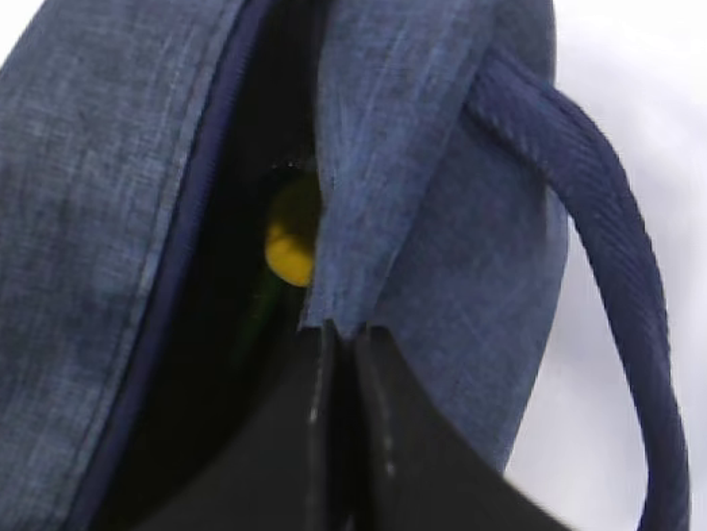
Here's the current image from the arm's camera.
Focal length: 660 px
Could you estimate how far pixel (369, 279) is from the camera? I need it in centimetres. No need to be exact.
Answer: 11 cm
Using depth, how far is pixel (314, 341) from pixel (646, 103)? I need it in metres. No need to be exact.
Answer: 0.25 m
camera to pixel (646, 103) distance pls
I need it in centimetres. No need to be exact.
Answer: 30 cm
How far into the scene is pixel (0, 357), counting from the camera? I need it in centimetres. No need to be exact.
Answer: 13 cm
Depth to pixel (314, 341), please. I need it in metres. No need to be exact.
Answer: 0.11 m
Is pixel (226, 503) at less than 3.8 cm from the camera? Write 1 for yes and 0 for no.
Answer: 0
